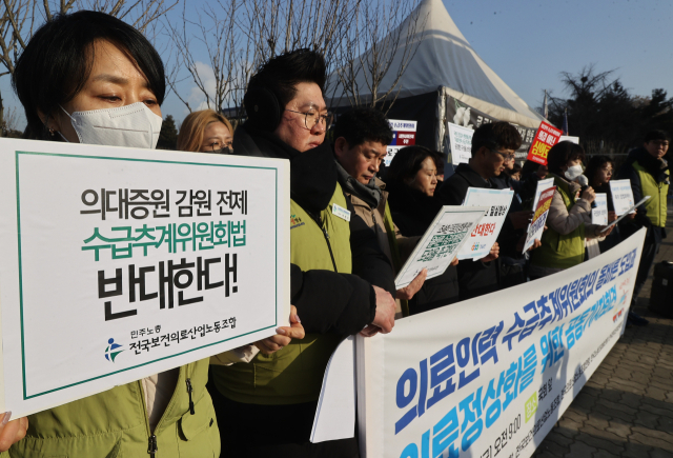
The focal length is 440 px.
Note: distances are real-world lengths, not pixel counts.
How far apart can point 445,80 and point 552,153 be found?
5.31 metres

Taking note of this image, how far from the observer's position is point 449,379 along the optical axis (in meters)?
1.94

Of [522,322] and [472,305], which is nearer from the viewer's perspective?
[472,305]

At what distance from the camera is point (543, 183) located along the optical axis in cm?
310

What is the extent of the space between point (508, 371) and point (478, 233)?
77 centimetres

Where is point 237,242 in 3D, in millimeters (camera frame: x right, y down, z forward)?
(-231, 32, 1023)

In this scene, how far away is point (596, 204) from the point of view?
4402 mm

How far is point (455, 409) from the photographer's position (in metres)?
2.00

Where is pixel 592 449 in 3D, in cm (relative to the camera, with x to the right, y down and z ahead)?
(178, 153, 307)

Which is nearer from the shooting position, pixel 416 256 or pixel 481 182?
pixel 416 256

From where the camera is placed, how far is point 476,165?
3.21m

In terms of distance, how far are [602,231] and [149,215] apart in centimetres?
430

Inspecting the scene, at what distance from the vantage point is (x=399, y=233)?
2805 millimetres

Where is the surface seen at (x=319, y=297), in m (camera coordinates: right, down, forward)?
(-0.05, 0.19, 1.23)

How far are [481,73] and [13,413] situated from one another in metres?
11.9

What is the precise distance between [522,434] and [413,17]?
391 inches

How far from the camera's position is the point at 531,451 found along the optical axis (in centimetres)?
279

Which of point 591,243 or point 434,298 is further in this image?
point 591,243

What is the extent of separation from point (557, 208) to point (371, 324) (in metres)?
2.97

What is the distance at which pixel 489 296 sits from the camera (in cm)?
221

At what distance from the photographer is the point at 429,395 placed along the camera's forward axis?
1837 mm

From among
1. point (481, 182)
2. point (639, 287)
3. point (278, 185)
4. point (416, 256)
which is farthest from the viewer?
point (639, 287)

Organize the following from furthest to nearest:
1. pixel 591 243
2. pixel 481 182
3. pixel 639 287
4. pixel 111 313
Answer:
pixel 639 287, pixel 591 243, pixel 481 182, pixel 111 313
